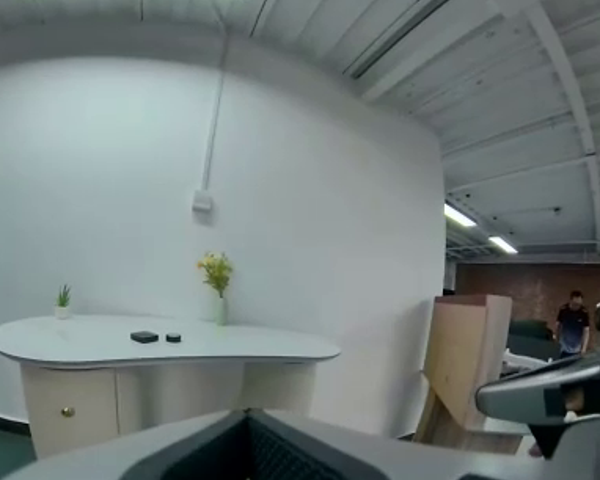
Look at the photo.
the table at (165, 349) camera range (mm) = 515
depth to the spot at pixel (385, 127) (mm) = 1766
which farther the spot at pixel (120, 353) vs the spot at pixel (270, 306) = spot at pixel (270, 306)
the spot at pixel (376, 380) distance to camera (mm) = 1427
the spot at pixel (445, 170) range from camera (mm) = 2660
